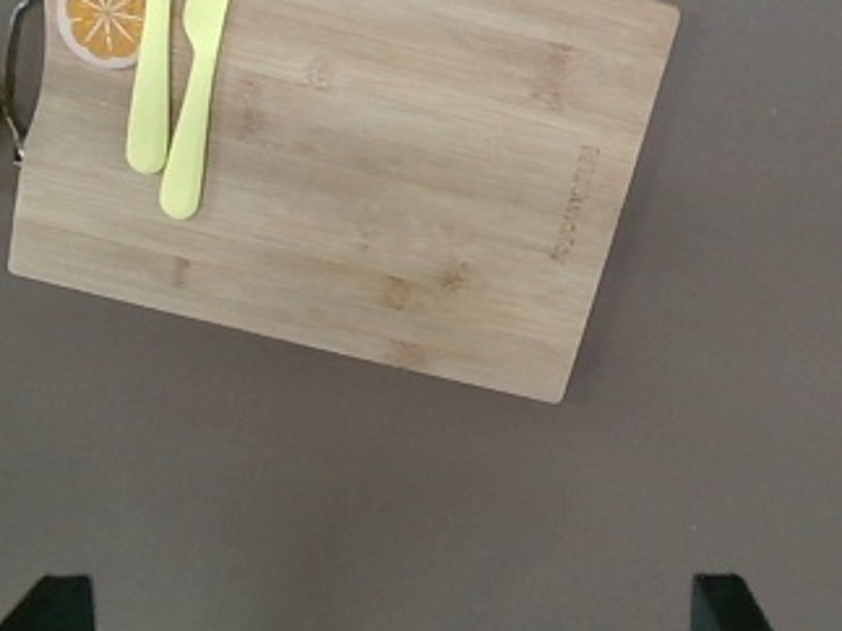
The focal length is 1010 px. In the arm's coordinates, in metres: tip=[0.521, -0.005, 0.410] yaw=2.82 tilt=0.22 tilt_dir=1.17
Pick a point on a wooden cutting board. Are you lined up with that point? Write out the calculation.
Wooden cutting board: at (431, 105)
Spot straight below the gripper: (451, 103)
Gap right in the picture ≈ -0.010 m
Gap up in the picture ≈ 0.000 m
Picture right, in the arm's axes = (cos(yaw), sin(yaw)) = (cos(2.82), sin(2.82)) = (-0.949, 0.316)
Picture up, in the arm's axes = (-sin(yaw), cos(yaw)) = (-0.316, -0.949)
Move = gap right * picture right + gap up * picture up = -0.010 * (-0.949, 0.316) + 0.000 * (-0.316, -0.949) = (0.009, -0.003) m
Goal = tip + move = (0.521, -0.005) + (0.009, -0.003) = (0.530, -0.008) m
Length of the move = sqrt(0.009^2 + (-0.003)^2) = 0.009 m
Lined up (within 0.02 m)? 0.009 < 0.02, so yes
